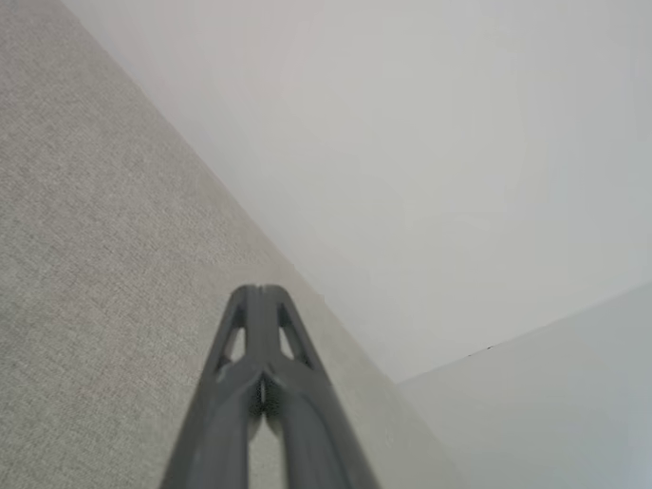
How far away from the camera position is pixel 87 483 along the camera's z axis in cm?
17.9

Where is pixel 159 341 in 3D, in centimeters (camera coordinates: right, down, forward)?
(-9.5, 5.5, 25.6)

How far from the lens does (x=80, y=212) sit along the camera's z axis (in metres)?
0.25

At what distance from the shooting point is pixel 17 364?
0.18m

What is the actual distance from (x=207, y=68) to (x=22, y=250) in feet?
1.33

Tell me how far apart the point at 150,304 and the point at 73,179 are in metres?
0.09

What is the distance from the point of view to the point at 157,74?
0.54 meters

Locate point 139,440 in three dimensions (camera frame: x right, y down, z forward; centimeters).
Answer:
(-8.8, 9.3, 21.1)

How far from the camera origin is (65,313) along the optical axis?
0.691ft

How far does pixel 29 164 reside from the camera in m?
0.24

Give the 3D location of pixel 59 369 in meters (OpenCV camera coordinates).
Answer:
(-0.119, 0.056, 0.194)

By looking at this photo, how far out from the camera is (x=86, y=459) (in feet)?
0.60

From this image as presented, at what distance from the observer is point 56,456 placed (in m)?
0.17

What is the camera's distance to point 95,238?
0.25 m

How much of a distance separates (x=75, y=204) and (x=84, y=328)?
0.08 meters
